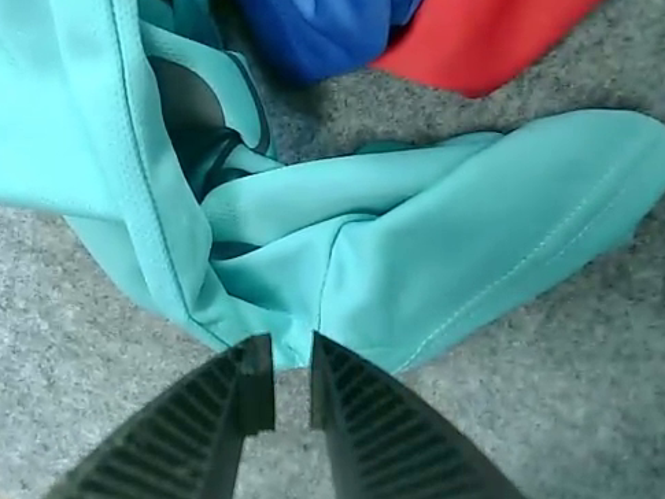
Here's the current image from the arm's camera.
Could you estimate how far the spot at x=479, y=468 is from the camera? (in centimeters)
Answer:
9.2 cm
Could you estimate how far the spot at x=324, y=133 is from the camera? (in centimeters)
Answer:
21.6 cm
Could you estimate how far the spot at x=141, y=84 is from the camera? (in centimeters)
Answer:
14.5 cm
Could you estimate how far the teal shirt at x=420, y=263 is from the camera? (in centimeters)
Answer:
18.3 cm
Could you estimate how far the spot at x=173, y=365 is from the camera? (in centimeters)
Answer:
23.3 cm
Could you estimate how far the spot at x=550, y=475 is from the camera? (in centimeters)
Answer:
22.0 cm
